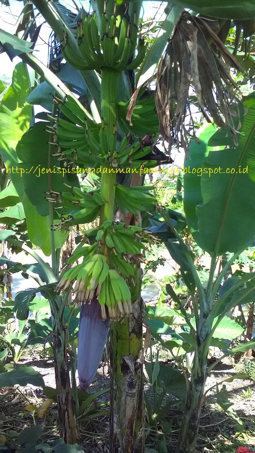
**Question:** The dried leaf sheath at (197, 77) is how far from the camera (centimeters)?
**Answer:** 109 cm.

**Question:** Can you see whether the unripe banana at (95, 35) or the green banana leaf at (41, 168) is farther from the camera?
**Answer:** The green banana leaf.

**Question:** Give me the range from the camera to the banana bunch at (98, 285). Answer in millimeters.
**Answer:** 1037 mm.

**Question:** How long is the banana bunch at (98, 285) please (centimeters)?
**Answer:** 20 cm.

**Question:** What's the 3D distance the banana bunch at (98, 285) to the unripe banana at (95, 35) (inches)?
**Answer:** 29 in.

